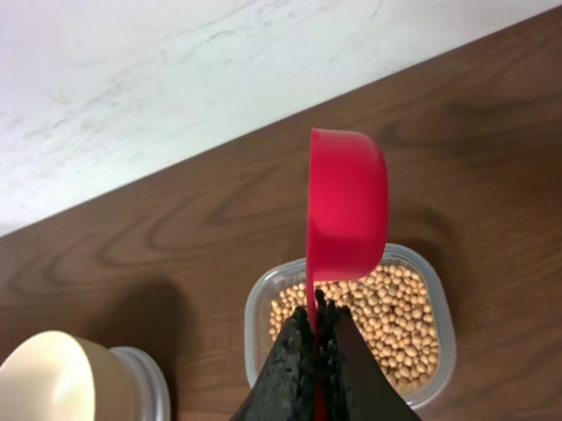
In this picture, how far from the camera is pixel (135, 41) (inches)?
Roughly 15 in
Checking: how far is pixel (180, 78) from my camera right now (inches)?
Roughly 16 in
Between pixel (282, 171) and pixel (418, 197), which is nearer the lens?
Pixel (418, 197)
